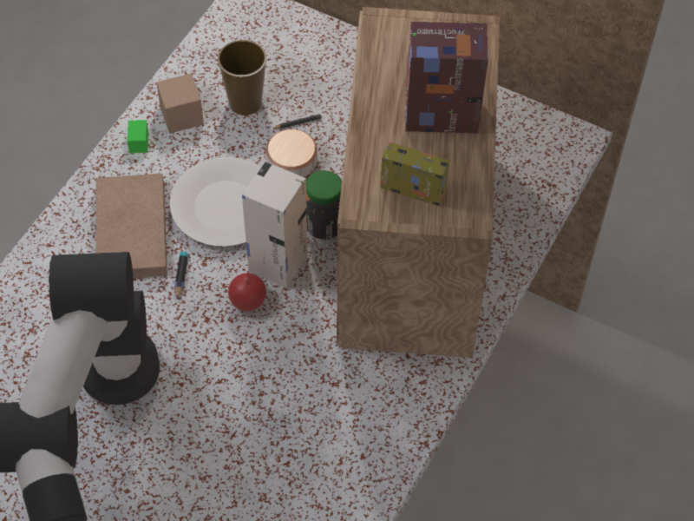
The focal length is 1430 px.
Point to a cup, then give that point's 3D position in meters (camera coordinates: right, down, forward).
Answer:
[243, 75], at (-0.178, -0.317, 2.447)

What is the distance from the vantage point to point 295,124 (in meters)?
2.432

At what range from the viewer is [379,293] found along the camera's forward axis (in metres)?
2.059

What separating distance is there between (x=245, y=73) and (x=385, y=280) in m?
0.589

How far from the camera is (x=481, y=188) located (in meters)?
1.968

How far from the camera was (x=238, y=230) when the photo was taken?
2307 mm

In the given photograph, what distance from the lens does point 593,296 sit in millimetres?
3048

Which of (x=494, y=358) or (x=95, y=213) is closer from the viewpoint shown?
(x=95, y=213)

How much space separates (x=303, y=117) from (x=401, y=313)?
499 mm

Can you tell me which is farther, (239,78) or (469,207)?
(239,78)

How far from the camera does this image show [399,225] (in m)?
1.932

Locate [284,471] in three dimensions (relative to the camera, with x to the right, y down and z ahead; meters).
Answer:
(-0.090, 0.307, 2.083)

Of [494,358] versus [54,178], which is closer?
[494,358]

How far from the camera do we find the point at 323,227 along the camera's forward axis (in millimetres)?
2272

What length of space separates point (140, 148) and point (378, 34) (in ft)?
1.635

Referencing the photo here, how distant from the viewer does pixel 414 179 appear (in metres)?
1.921

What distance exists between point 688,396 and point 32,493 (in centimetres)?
154.1

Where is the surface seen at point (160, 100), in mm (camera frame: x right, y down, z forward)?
(-317, -271, 2421)
